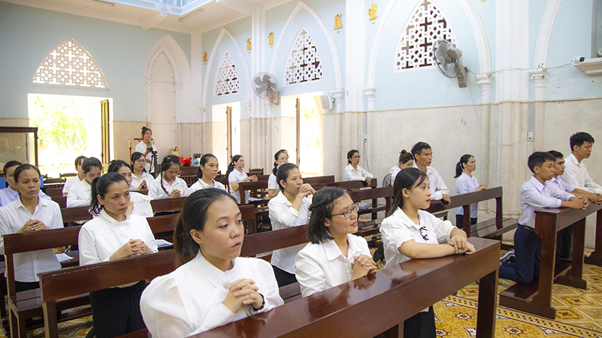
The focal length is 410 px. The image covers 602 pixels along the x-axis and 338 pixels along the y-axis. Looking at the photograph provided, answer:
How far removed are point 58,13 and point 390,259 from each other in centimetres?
1225

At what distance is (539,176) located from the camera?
412cm

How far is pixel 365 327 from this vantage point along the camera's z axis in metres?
1.56

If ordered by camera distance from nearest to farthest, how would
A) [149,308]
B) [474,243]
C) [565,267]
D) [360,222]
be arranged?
1. [149,308]
2. [474,243]
3. [565,267]
4. [360,222]

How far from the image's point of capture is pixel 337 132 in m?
9.06

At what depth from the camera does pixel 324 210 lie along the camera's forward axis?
2.30 metres

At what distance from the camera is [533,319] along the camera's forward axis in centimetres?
360

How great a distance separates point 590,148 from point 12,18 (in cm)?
1285

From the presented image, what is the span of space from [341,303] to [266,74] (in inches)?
372

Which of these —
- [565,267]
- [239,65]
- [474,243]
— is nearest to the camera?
[474,243]

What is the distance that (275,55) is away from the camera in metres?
10.7

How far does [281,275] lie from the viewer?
3.25 metres

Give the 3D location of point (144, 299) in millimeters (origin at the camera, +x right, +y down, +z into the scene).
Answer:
(-568, 477, 1494)

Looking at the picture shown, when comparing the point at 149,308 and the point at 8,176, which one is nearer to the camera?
the point at 149,308

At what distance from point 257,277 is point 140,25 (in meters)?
12.8

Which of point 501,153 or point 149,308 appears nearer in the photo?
point 149,308

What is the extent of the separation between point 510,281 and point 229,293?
160 inches

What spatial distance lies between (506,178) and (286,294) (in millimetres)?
4868

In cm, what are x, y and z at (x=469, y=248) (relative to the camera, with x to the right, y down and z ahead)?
(91, 43, 221)

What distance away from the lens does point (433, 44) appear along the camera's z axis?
7.29 meters

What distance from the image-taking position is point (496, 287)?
2443mm

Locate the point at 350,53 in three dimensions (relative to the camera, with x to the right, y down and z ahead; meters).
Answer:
(1.03, -2.44, 8.58)

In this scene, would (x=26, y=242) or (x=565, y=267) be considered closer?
(x=26, y=242)
